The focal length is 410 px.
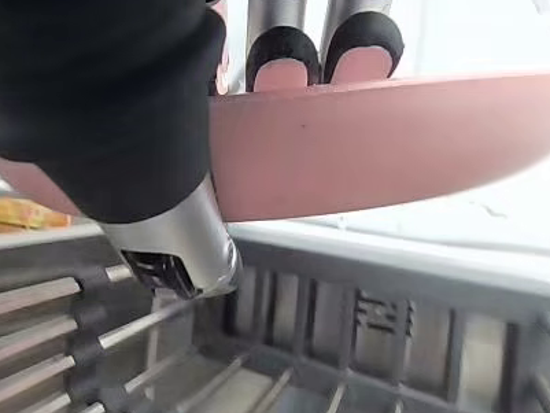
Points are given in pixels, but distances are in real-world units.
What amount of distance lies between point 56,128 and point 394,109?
7.4 centimetres

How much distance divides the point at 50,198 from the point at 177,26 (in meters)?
0.082

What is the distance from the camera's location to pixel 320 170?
10.3 centimetres

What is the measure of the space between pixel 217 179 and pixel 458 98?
0.059 metres

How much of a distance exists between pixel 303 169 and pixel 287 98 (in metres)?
0.018

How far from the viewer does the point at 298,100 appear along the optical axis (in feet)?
0.323

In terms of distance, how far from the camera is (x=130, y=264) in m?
0.098

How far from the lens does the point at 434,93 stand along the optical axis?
10.1cm

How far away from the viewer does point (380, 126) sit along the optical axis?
0.101 metres

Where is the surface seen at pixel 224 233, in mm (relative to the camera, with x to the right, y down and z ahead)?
(-12, 6, 98)

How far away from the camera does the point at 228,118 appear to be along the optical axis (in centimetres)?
9.6

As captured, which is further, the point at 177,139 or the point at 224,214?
the point at 224,214

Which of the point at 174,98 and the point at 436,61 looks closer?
the point at 174,98

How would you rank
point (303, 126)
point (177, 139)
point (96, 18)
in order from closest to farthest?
point (96, 18) < point (177, 139) < point (303, 126)

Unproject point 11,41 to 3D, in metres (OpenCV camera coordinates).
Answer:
(-0.032, -0.020, 0.045)

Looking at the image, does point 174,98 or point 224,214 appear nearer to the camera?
point 174,98

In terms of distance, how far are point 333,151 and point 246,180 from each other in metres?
0.022

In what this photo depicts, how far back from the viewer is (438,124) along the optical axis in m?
0.101

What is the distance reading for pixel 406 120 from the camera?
0.330 ft

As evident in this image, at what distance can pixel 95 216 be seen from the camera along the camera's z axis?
0.263 feet

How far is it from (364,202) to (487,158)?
3.0 centimetres

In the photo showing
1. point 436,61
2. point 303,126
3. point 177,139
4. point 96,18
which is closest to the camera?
point 96,18

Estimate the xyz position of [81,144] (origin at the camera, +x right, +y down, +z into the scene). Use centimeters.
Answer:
(-2.9, -0.9, 5.9)
